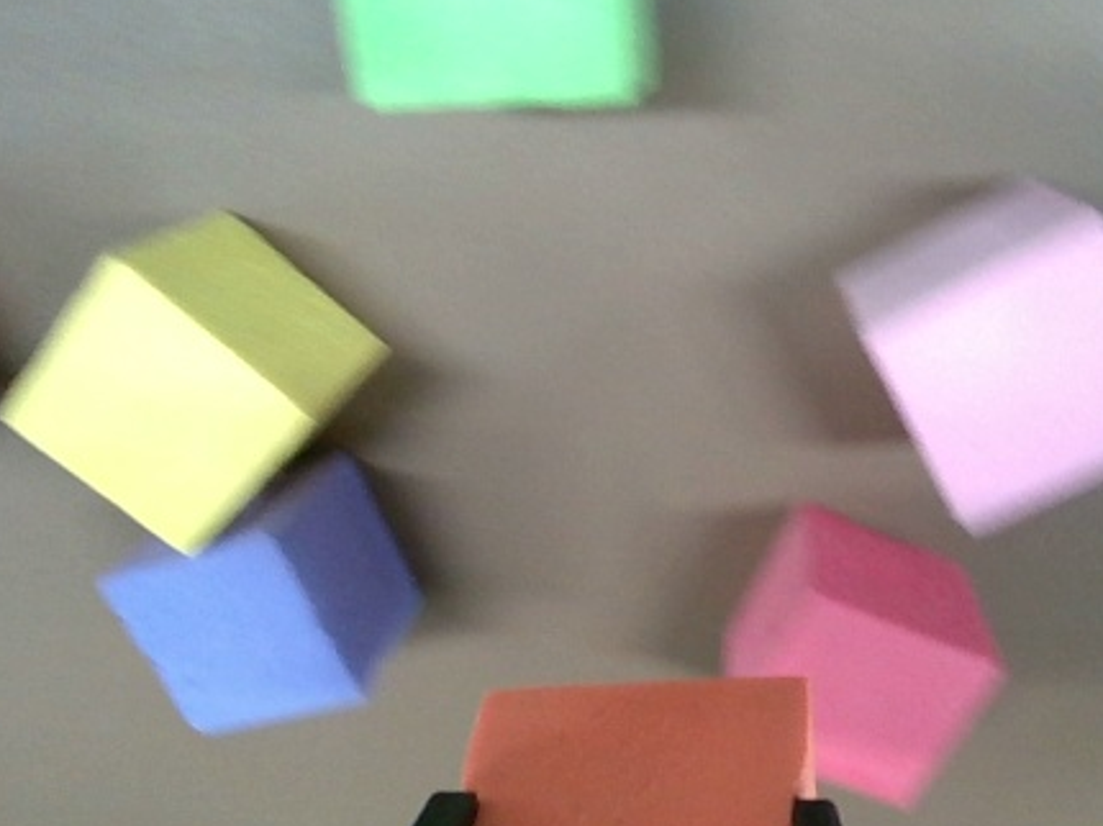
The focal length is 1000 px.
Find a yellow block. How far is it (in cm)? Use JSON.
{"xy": [191, 365], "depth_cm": 25.3}
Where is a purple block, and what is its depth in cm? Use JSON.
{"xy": [1006, 332], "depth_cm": 23.4}
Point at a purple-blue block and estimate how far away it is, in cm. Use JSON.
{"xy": [270, 627], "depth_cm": 28.8}
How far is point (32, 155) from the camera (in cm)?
28.9
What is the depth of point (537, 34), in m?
0.214
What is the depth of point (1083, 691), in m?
0.357
